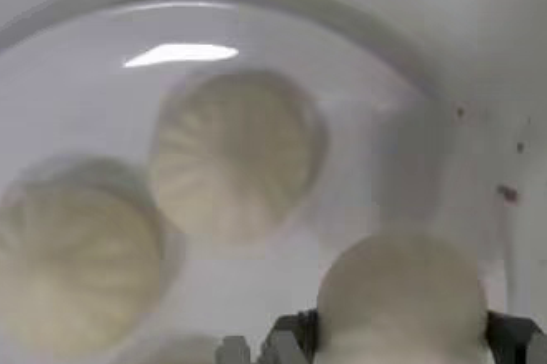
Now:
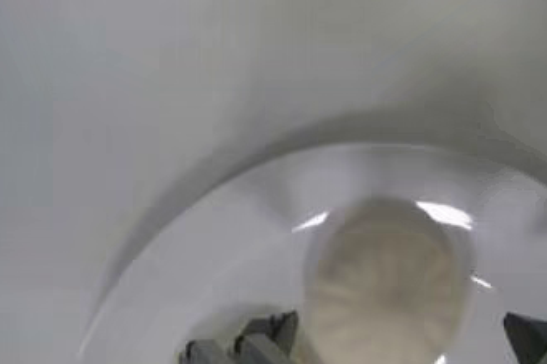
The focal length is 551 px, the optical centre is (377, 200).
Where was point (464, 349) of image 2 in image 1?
[308, 225]
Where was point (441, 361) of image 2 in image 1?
[284, 233]
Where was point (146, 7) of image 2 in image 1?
out of view
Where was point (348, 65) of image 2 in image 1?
out of view
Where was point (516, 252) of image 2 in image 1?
[370, 138]
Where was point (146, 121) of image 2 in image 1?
out of view
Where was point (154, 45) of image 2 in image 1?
out of view
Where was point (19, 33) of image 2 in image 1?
out of view
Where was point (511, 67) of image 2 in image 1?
out of view
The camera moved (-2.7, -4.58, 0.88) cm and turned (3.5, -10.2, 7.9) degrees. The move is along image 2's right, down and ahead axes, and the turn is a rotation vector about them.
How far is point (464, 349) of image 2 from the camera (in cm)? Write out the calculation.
In image 1: (308, 225)
Lens distortion: small
Without the rotation = (308, 225) rotated by (-3.5, 10.2, -7.9) degrees = (413, 261)
Shift in y = 261 - 349 = -88 px
Pixels from centre = 261 - 200 = 61 px
Depth = (focal length × move down - pixels from centre × move ahead) / shift = (551 × (-4.58) - 61 × 0.88) / (-88) = (-2523.58 - 53.68) / (-88) = -2577.26 / (-88) = 29.3 cm
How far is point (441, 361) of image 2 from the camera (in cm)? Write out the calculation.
In image 1: (284, 233)
Lens distortion: small
Without the rotation = (284, 233) rotated by (-3.5, 10.2, -7.9) degrees = (390, 272)
Shift in y = 272 - 361 = -89 px
Pixels from centre = 272 - 200 = 72 px
Depth = (focal length × move down - pixels from centre × move ahead) / shift = (551 × (-4.58) - 72 × 0.88) / (-89) = (-2523.58 - 63.36) / (-89) = -2586.94 / (-89) = 29.1 cm
